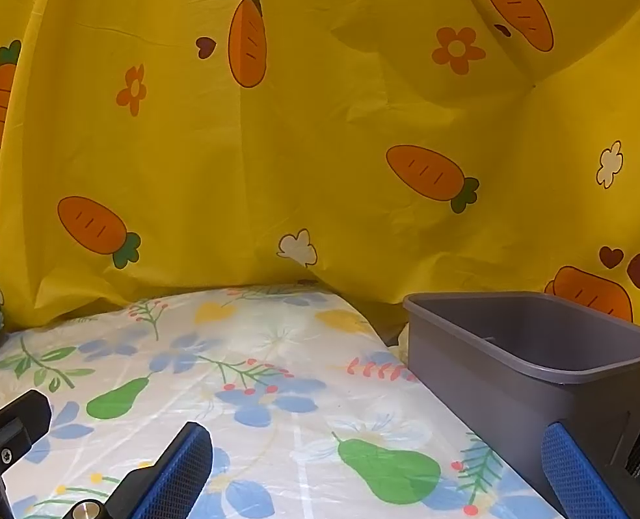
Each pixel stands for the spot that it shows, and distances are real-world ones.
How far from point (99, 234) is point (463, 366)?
582 millimetres

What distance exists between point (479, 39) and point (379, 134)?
0.749 ft

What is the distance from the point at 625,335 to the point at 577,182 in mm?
260

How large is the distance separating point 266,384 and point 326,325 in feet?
0.42

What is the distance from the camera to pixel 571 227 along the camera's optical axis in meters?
0.51

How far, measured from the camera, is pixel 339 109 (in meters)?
0.61

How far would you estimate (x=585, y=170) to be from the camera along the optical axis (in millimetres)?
487

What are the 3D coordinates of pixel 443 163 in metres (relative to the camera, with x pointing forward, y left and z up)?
(0.627, -0.197, 0.163)

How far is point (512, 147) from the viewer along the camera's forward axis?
60.9 centimetres

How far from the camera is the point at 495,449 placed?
264 millimetres

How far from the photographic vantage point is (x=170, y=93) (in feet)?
1.65

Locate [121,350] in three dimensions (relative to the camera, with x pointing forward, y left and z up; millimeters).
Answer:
(480, 268, -111)

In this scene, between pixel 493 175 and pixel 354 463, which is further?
pixel 493 175

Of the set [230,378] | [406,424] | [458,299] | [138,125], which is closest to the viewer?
[406,424]

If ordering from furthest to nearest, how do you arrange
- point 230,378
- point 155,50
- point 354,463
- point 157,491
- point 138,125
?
1. point 138,125
2. point 155,50
3. point 230,378
4. point 354,463
5. point 157,491

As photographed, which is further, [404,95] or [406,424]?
[404,95]

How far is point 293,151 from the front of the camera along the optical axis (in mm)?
559

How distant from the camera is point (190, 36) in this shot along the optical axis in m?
0.46

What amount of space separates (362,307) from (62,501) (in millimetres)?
525

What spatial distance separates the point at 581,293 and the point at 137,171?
2.273ft

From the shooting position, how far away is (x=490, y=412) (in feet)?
0.89

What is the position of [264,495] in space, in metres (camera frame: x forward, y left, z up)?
(0.241, 0.043, -0.160)

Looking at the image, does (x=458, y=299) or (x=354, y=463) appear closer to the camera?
(x=354, y=463)
